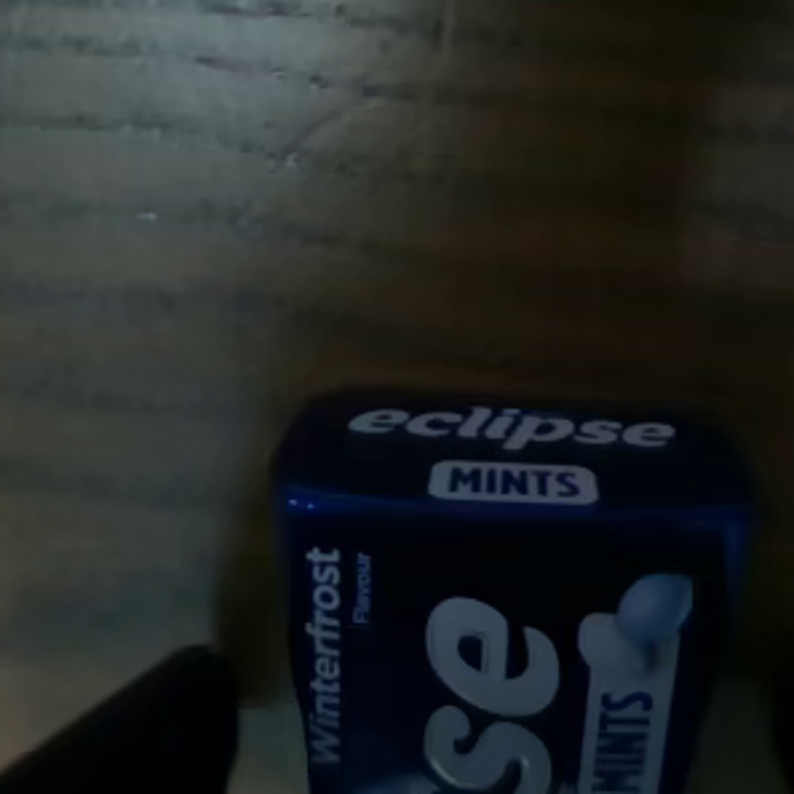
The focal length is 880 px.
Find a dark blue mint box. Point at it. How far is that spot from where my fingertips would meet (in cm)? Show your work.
Where the fingertips would meet: at (519, 654), depth: about 9.9 cm
Dark blue mint box: at (511, 536), depth: about 6.8 cm
Ahead = object depth - fingertip depth = 6.8 - 9.9 = -3.1 cm
Right of the fingertips: about -0.1 cm
Down from the fingertips: about -1.9 cm
Straight-line distance = sqrt(ahead^2 + right^2 + down^2) = sqrt((-3.1)^2 + (-0.1)^2 + (-1.9)^2) = 3.6 cm
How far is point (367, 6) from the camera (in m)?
0.077
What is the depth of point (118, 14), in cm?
7.7
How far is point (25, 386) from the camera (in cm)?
8.9
